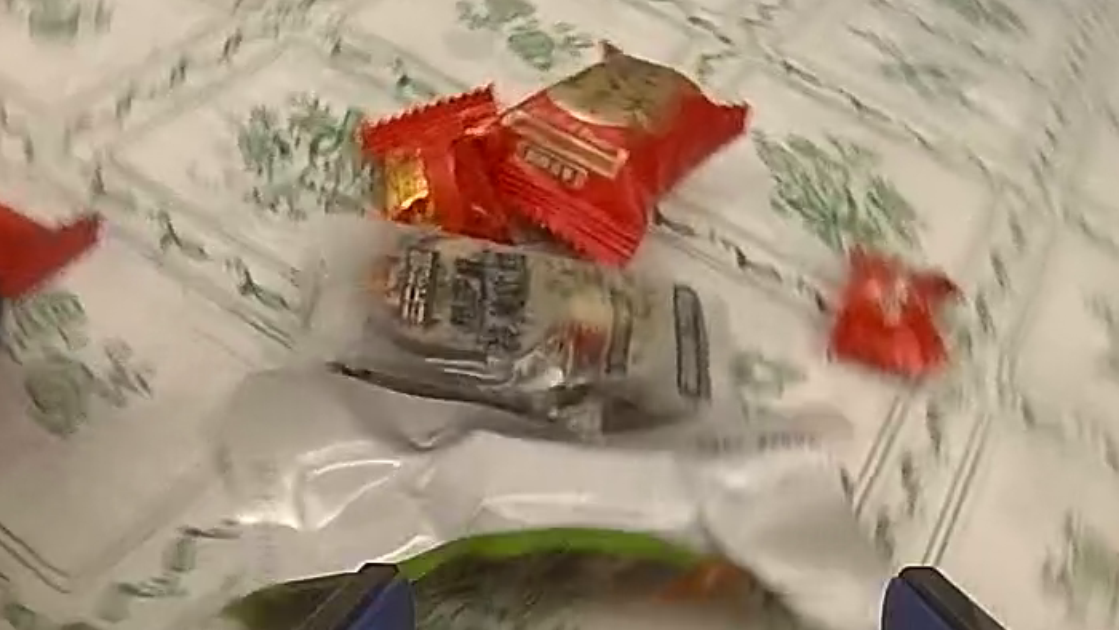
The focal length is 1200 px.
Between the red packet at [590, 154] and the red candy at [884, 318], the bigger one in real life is the red packet.
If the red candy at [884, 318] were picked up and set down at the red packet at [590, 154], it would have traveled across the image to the left.
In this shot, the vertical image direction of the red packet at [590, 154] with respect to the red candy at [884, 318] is up.
